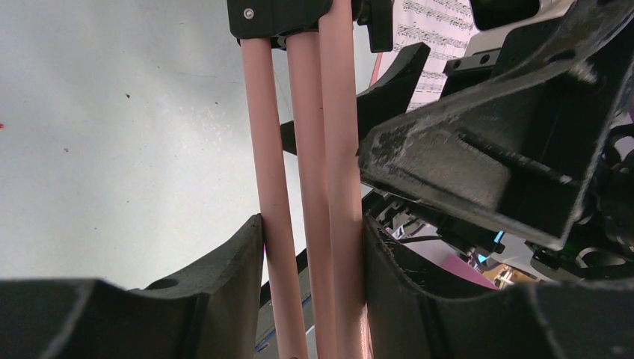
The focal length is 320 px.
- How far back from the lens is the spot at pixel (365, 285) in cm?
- 13.0 cm.
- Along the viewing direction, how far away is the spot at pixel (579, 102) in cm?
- I'd say 12.0 cm.
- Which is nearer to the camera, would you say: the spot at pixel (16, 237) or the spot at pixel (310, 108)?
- The spot at pixel (310, 108), by the look of it.
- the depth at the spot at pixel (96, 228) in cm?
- Roughly 22.6 cm.
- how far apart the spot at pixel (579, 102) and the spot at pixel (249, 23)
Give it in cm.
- That's roughly 12.8 cm.
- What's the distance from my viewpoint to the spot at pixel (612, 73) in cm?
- Its depth is about 11.4 cm.
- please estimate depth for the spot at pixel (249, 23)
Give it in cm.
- Somewhere near 12.2 cm.
